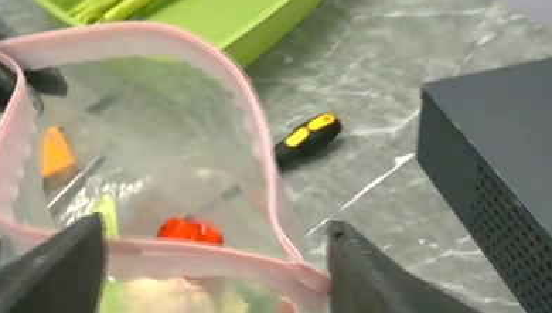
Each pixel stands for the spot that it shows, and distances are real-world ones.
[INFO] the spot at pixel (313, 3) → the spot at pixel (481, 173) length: 504 mm
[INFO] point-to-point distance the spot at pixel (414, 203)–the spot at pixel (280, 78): 201 mm
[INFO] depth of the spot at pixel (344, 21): 732 mm
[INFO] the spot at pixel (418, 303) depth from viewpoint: 92 mm
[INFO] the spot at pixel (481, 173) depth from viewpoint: 244 mm
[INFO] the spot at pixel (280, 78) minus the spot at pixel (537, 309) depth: 442 mm
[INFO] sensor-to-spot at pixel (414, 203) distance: 565 mm
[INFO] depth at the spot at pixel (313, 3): 712 mm
